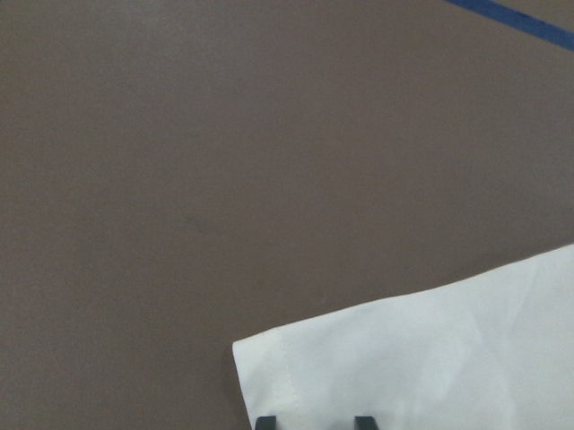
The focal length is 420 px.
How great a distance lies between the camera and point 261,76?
19.5cm

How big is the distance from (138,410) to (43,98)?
0.476ft

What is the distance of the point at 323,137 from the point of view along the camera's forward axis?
18.7 cm

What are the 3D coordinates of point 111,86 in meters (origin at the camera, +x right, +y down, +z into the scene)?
(-0.082, -0.061, 0.195)

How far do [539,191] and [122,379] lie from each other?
0.19 metres

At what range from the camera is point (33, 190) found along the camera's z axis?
182mm

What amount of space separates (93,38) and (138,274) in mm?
119

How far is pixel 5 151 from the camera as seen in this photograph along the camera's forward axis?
0.19 metres

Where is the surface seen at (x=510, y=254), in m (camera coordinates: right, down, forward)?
(0.093, 0.016, 0.173)

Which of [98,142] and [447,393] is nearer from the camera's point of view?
[447,393]

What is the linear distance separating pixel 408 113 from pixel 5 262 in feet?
0.61

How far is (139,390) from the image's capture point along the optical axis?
0.529 ft

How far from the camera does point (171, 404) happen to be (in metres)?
0.16

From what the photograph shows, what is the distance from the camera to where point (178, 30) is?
202mm

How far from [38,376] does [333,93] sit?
17.1 cm

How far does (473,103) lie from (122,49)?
16.7cm

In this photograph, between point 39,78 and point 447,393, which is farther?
point 39,78

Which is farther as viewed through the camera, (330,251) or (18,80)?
(18,80)

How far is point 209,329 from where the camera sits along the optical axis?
6.55 inches

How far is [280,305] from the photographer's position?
16.8 centimetres

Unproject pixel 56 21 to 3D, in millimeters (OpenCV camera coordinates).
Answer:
(-114, -97, 204)
